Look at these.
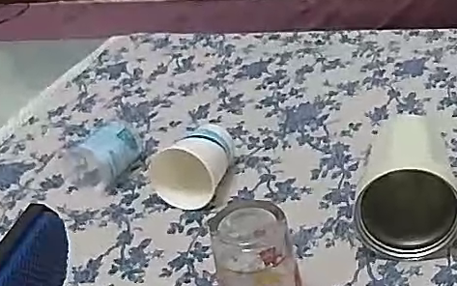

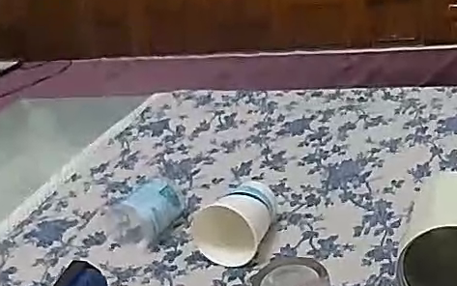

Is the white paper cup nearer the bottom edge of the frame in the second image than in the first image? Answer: yes
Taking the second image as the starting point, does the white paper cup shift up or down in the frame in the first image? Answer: up
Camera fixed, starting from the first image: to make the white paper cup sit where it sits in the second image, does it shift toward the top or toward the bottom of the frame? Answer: toward the bottom
